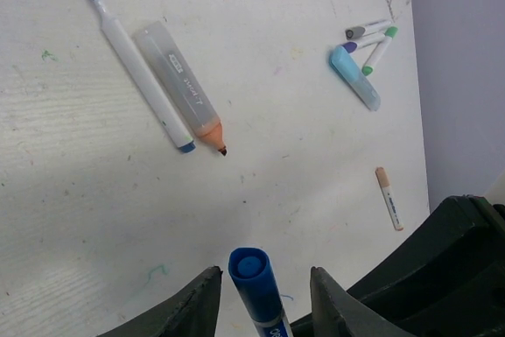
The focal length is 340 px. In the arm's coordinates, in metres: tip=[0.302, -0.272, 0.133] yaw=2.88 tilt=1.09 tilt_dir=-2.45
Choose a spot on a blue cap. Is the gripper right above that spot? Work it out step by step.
Blue cap: pixel (249, 267)
Where the gripper would land: (135, 244)
Offset right in the image ~ -0.021 m (measured in the arm's xy plane; from this camera angle, the point appears right of the landing spot)
Offset up in the image ~ 0.005 m (measured in the arm's xy plane; from this camera angle, the point appears below the landing spot)
Image right, in the arm's axes = (cos(yaw), sin(yaw)) = (cos(2.88), sin(2.88)) = (-0.966, 0.259)
Image up, in the arm's axes = (-sin(yaw), cos(yaw)) = (-0.259, -0.966)
Move = offset right * image right + offset up * image up = -0.021 * (-0.966, 0.259) + 0.005 * (-0.259, -0.966) = (0.019, -0.010) m
New position = tip + move = (0.302, -0.272) + (0.019, -0.010) = (0.321, -0.282) m
Length of the move = sqrt(0.019**2 + (-0.010)**2) = 0.021 m
Lined up (within 0.02 m)? 0.021 >= 0.02, so no
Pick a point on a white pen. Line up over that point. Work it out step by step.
White pen: pixel (380, 172)
Where the gripper would land: (135, 244)
Offset right in the image ~ 0.361 m
Offset up in the image ~ 0.071 m
Image right, in the arm's axes = (cos(yaw), sin(yaw)) = (cos(2.88), sin(2.88)) = (-0.966, 0.259)
Image up, in the arm's axes = (-sin(yaw), cos(yaw)) = (-0.259, -0.966)
Move = offset right * image right + offset up * image up = 0.361 * (-0.966, 0.259) + 0.071 * (-0.259, -0.966) = (-0.367, 0.025) m
New position = tip + move = (0.302, -0.272) + (-0.367, 0.025) = (-0.065, -0.247) m
Length of the move = sqrt((-0.367)**2 + 0.025**2) = 0.368 m
Lined up before the move (within 0.02 m)? 0.368 >= 0.02, so no
